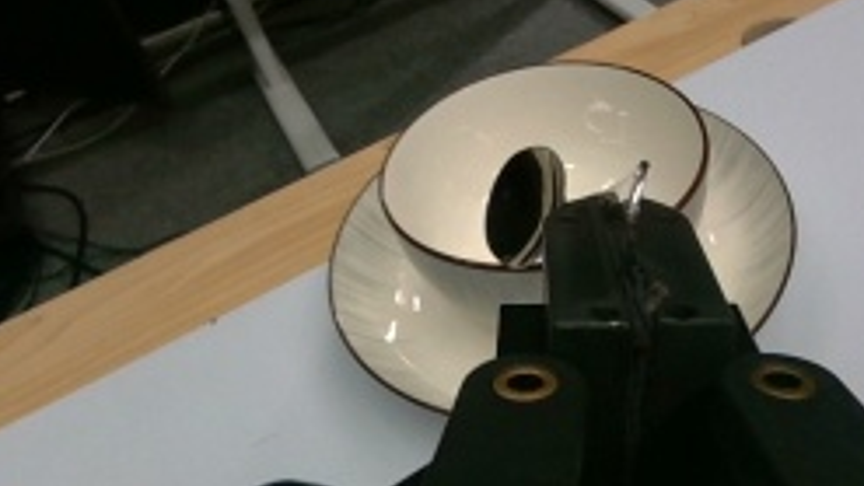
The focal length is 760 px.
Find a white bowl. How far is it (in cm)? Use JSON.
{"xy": [592, 110], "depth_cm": 30.5}
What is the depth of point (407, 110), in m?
1.586
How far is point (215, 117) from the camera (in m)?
1.681
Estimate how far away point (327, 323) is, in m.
0.326
